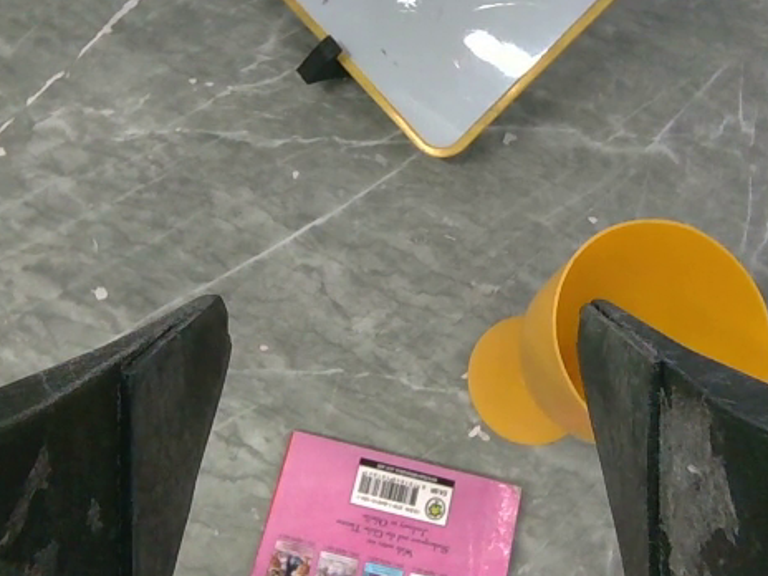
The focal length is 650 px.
The approach depth from the fingertips to the orange cup at (667, 273) is about 2.7 inches.
In the left-right direction, the pink booklet at (383, 552) is displaced from the claw by 0.8 inches left.
The horizontal offset in the image from the tool tip to the orange cup at (667, 273) is 3.9 inches right.
Looking through the camera, the pink booklet at (383, 552) is about 13.3 inches away.
